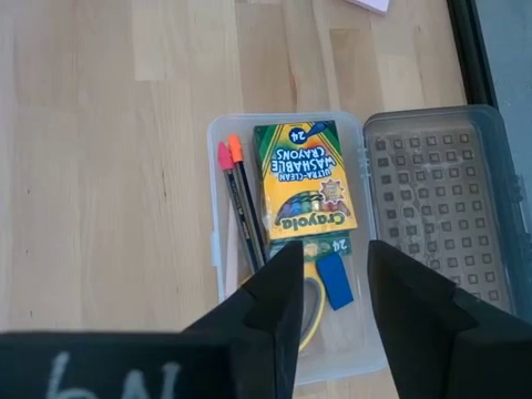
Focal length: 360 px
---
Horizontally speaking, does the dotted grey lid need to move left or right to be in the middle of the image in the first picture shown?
Left.
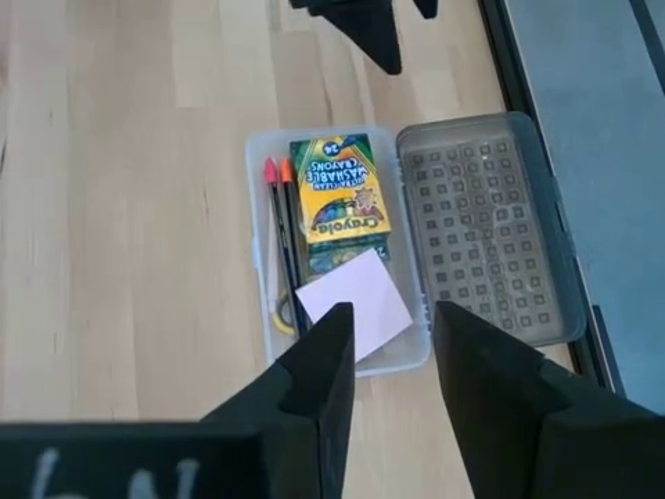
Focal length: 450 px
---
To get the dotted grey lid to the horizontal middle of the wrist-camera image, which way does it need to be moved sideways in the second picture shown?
Left.
